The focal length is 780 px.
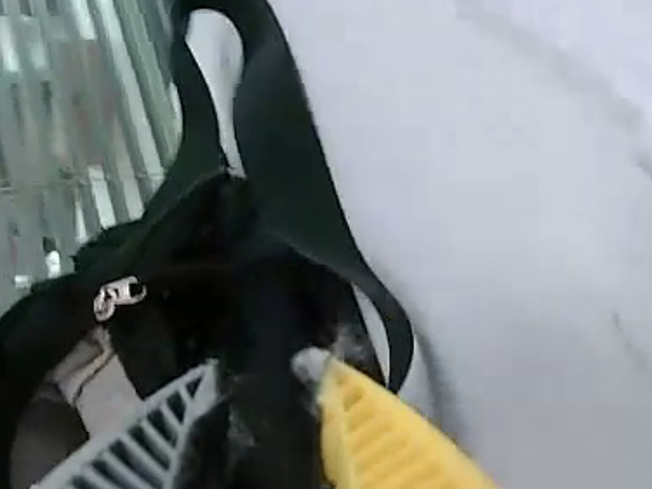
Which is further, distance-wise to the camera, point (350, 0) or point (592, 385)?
point (350, 0)

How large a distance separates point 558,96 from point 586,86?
1.0 cm

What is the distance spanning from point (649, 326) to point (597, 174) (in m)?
0.042

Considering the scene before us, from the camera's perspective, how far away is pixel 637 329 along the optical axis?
0.211 m

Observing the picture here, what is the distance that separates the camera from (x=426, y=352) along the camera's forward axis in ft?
0.986

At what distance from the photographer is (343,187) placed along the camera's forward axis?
1.099ft

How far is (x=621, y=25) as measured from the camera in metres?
0.200

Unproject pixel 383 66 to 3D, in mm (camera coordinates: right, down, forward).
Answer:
(22, -67, 301)

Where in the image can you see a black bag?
[239, 247]

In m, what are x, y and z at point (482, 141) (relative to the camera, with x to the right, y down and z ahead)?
(0.050, -0.033, 0.255)

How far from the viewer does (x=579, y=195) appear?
8.70 inches

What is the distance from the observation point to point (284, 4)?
366 mm

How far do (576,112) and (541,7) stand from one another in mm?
31

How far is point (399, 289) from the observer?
0.309 metres

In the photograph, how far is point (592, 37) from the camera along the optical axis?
0.683ft

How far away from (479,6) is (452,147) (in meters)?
0.047
